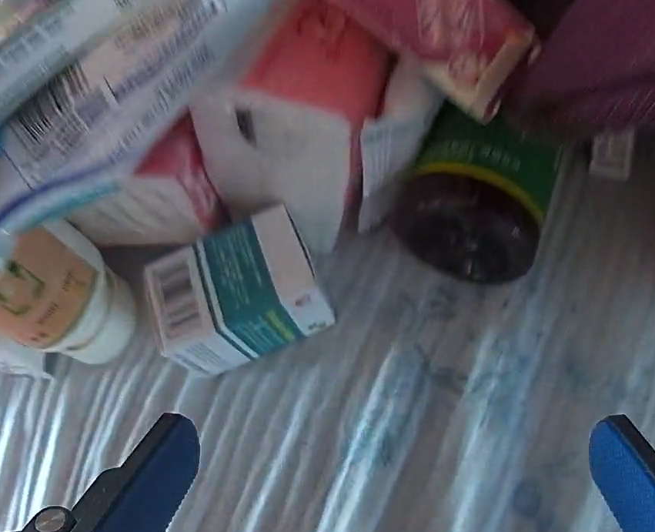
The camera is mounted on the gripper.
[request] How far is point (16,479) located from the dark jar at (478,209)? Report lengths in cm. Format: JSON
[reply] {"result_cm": 23.8}
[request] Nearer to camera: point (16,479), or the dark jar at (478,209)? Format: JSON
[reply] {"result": "dark jar at (478,209)"}
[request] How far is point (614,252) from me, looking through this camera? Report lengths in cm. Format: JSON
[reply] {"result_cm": 16.0}
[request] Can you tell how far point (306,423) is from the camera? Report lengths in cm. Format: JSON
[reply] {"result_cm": 16.2}
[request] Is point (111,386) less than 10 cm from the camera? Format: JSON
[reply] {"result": false}
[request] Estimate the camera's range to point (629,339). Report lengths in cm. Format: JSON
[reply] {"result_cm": 14.4}
